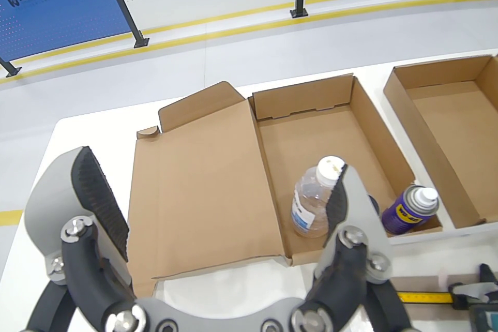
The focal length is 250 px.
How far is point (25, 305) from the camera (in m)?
0.420
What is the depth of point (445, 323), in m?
0.312
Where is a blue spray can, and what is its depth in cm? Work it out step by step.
Position in the image: (410, 208)
Opposite edges: (399, 195), (422, 224)
Size in the image = √((422 − 399)² + (224 − 195)²) = 37 px
True size ≈ 4.7 cm
Distance from the camera = focal length × true size / size in the image = 250 × 4.7 / 37 = 31.8 cm
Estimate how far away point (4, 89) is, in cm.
229.2
